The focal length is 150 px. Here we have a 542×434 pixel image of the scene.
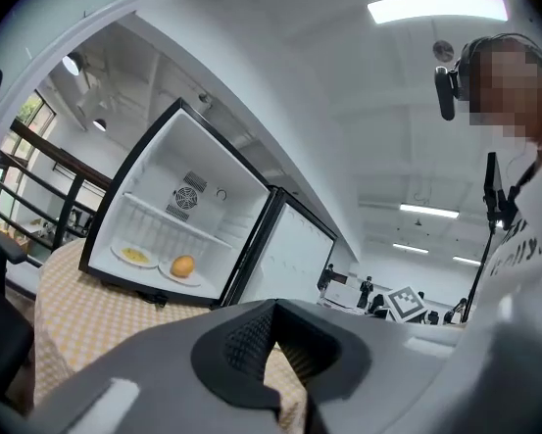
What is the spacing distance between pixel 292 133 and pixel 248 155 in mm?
2449

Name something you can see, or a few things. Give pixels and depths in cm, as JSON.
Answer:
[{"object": "bun", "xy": [182, 265], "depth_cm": 40.2}]

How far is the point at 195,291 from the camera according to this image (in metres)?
0.391

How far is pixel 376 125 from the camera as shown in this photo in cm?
210.2

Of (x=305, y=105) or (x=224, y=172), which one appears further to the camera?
(x=305, y=105)

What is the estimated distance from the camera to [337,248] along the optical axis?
5.170 m

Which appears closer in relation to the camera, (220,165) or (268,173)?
(220,165)

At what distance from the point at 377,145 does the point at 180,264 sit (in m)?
3.519

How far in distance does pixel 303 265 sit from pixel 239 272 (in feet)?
0.887

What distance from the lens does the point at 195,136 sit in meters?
0.360

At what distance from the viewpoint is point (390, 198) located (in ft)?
11.159

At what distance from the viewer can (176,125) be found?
0.322m

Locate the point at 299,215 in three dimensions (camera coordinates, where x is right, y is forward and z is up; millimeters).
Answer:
(109, 561, 8)

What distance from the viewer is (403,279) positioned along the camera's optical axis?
417.3 cm

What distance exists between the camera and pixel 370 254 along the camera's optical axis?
538.3cm

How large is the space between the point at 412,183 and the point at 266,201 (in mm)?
3963

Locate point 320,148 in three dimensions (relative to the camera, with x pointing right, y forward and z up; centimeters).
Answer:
(81.9, 229.1, 115.7)

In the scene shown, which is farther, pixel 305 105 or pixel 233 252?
pixel 305 105
